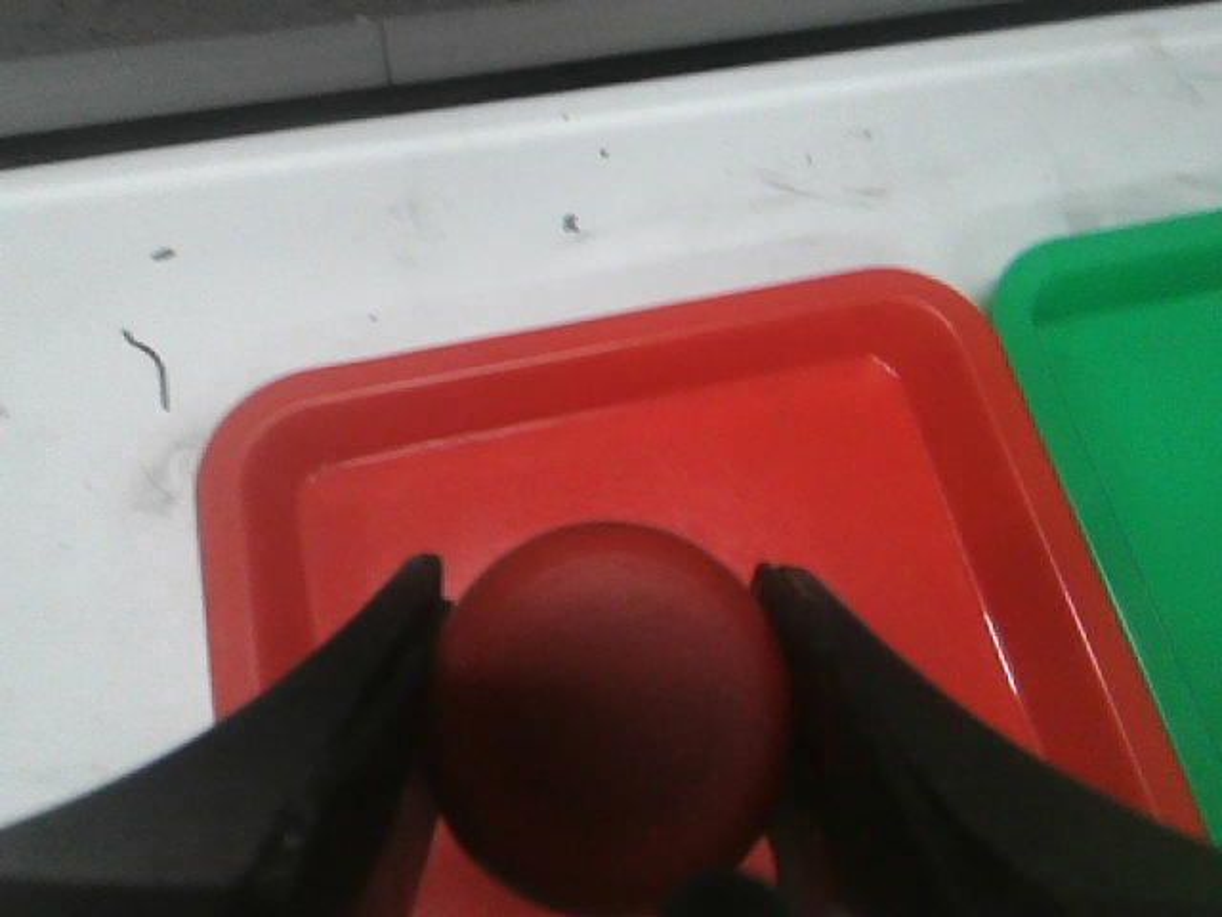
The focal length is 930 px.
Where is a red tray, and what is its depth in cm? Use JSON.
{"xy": [833, 428], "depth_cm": 33.3}
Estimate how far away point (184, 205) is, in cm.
34.6
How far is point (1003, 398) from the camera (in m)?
0.312
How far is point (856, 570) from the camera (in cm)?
31.5
